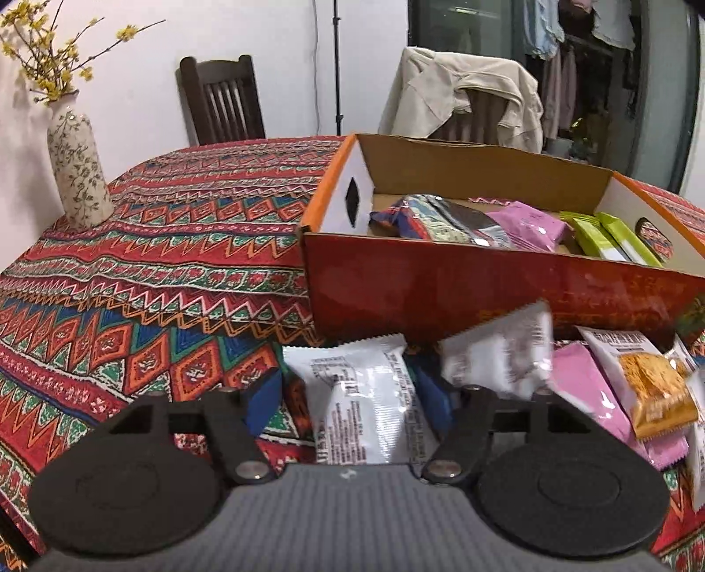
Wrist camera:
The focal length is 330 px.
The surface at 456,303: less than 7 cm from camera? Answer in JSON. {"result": false}
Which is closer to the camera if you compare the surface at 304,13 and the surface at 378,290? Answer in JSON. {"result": "surface at 378,290"}
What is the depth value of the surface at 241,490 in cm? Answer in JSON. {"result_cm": 5.2}
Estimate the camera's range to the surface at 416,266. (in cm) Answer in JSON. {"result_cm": 14.8}
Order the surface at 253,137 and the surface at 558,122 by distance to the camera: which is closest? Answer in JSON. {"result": "surface at 253,137"}
